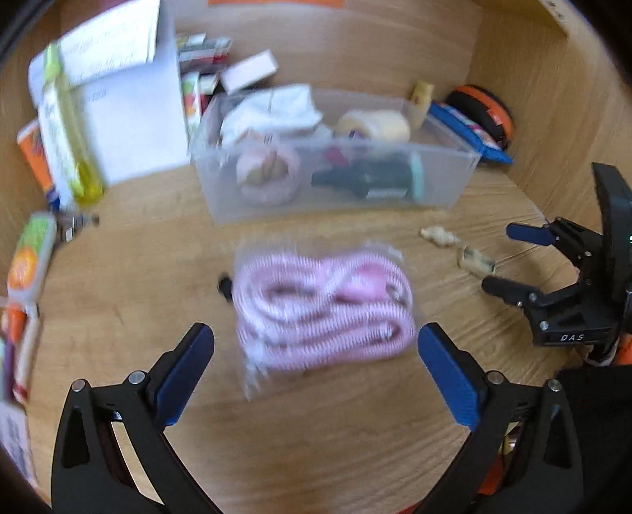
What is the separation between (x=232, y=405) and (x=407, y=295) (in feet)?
0.403

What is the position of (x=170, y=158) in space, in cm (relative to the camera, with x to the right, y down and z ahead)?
(-17.7, -12.0, 24.5)

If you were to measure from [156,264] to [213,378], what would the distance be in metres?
0.103

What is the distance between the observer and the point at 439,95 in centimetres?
39.3

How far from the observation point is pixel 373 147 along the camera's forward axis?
0.538 feet

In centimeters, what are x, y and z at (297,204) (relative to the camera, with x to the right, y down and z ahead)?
(-1.6, -4.3, 19.9)

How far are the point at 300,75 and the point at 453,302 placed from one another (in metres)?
0.382

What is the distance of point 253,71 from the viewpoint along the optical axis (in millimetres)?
239

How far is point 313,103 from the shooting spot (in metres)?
0.261

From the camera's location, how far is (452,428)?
0.110 meters

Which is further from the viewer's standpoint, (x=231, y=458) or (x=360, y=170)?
(x=360, y=170)

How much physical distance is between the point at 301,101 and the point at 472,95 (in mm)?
349

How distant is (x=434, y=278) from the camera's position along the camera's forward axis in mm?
186

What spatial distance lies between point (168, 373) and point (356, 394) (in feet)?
0.340

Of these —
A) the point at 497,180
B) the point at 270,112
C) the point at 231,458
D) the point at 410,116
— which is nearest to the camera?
the point at 231,458

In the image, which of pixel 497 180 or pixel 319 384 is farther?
pixel 497 180

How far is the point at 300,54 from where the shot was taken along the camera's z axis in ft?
0.942

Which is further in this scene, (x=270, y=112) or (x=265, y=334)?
(x=270, y=112)

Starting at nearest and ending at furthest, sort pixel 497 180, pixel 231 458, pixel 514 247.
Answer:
1. pixel 231 458
2. pixel 514 247
3. pixel 497 180

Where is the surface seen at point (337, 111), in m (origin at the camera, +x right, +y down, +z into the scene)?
(0.028, -0.186, 0.276)

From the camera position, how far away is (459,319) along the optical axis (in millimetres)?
163

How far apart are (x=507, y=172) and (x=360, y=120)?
371 millimetres

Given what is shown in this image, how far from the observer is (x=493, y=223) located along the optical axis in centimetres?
24.9
